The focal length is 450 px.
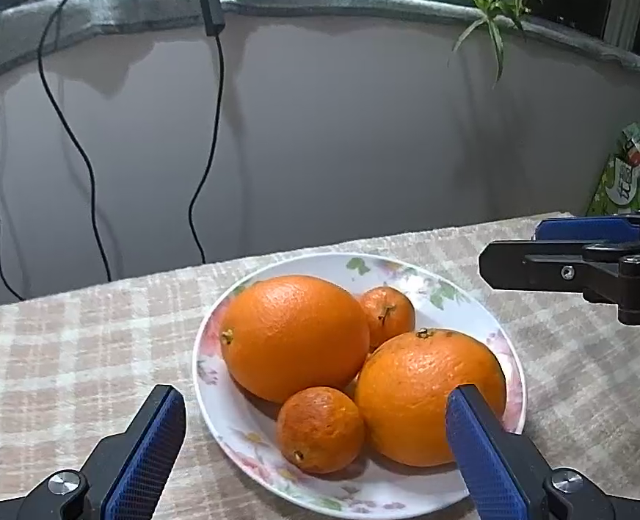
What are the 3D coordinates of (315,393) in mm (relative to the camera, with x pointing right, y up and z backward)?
(-2, -56, -186)

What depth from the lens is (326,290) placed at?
0.707ft

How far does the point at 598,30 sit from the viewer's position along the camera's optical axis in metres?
1.513

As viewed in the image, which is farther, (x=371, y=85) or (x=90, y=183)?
(x=371, y=85)

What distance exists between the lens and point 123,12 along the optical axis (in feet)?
1.100

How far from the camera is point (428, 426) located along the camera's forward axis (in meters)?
0.174

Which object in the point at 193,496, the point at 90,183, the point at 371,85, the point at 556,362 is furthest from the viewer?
the point at 371,85

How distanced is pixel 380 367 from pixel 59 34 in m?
0.385

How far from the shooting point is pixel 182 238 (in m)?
0.514

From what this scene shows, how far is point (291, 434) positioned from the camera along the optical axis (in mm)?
178

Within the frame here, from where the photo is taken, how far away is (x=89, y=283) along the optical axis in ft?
1.621

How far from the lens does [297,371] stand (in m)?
0.199

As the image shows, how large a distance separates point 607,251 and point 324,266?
19.1cm

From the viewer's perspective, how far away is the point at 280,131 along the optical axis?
0.483 metres

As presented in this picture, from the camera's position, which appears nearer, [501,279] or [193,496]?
[501,279]

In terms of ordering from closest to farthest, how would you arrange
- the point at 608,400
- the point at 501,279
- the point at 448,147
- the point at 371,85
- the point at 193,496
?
the point at 501,279, the point at 193,496, the point at 608,400, the point at 371,85, the point at 448,147

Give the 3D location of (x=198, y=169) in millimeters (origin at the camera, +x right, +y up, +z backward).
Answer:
(-132, 99, -473)

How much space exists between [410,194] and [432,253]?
0.251 meters

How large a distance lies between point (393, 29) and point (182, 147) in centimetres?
26.7

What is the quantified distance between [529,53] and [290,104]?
355 millimetres

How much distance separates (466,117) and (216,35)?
35.5cm

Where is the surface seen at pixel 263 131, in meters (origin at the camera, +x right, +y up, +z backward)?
(-0.061, 0.140, -0.476)

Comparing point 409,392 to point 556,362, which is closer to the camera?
point 409,392
